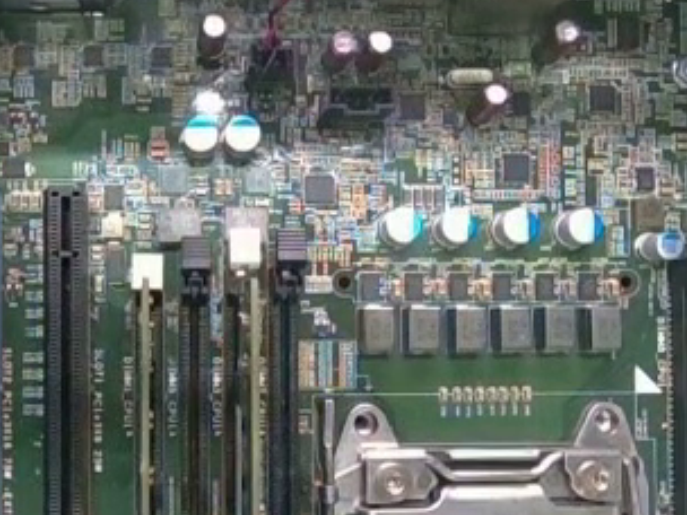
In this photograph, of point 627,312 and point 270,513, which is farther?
point 627,312

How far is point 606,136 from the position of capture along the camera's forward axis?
0.732 feet

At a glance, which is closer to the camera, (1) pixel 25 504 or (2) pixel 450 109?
(1) pixel 25 504

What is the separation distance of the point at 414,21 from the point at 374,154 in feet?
0.108

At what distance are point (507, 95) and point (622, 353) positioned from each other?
0.066 m

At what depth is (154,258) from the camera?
0.182m

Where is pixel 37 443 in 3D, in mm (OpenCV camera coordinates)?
(-69, 42, 193)

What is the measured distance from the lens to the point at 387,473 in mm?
202

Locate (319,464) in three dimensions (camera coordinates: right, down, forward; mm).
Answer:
(-6, 47, 204)

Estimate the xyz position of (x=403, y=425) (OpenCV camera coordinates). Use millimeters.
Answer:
(13, 39, 209)

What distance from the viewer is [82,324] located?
7.68 inches

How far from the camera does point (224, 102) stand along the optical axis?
0.207 m

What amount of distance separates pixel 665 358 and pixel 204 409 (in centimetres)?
10.8

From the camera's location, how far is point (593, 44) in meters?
0.224

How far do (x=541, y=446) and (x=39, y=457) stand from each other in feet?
0.376

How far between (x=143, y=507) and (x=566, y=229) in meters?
0.112

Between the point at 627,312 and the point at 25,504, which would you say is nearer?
the point at 25,504

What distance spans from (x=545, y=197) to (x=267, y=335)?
7.3cm

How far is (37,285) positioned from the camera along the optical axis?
0.645 ft

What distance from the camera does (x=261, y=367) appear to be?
20.2 centimetres

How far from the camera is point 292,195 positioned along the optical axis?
209 mm
